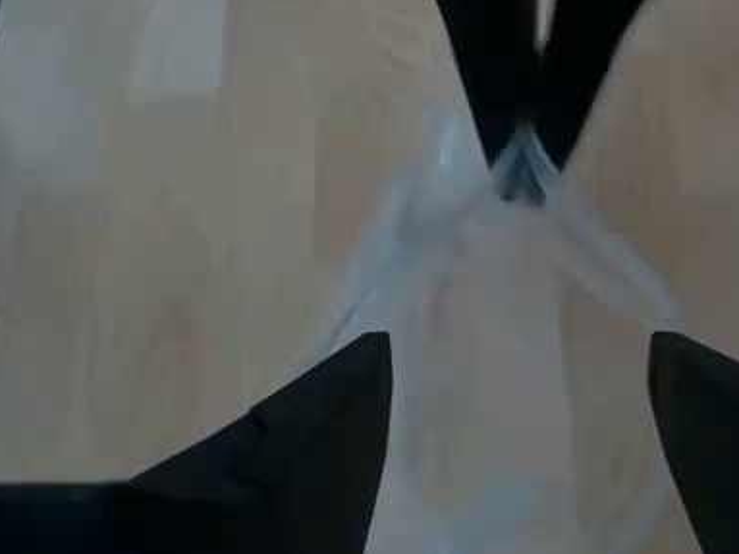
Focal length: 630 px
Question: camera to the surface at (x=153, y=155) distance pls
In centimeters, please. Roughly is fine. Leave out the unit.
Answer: 27

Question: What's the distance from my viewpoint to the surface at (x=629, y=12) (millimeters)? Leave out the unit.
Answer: 87

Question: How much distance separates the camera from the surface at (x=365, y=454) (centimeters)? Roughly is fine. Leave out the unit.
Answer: 9

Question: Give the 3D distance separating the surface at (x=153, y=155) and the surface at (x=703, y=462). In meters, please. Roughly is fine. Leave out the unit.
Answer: 0.24

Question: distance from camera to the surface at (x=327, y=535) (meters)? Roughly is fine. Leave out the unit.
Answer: 0.08

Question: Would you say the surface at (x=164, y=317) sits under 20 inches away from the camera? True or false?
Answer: true

